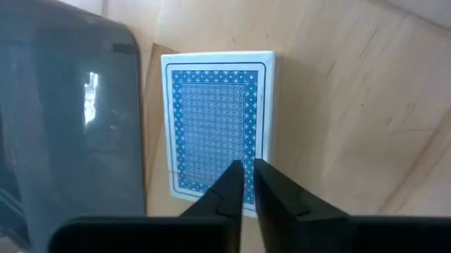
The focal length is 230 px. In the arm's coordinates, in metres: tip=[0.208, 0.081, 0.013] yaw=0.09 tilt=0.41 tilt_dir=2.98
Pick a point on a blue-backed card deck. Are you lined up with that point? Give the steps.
Blue-backed card deck: at (219, 120)
Where the gripper would land: (256, 158)
Gap right in the picture ~ -0.022 m
Gap up in the picture ~ 0.019 m
Picture right, in the arm's axes = (cos(yaw), sin(yaw)) = (cos(0.09), sin(0.09)) = (0.996, 0.090)
Picture up, in the arm's axes = (-sin(yaw), cos(yaw)) = (-0.090, 0.996)
Move = gap right * picture right + gap up * picture up = -0.022 * (0.996, 0.090) + 0.019 * (-0.090, 0.996) = (-0.024, 0.017) m
New position = tip + move = (0.208, 0.081) + (-0.024, 0.017) = (0.184, 0.098) m
Length of the move = sqrt((-0.024)**2 + 0.017**2) = 0.029 m
Lined up (within 0.02 m)? 0.029 >= 0.02, so no
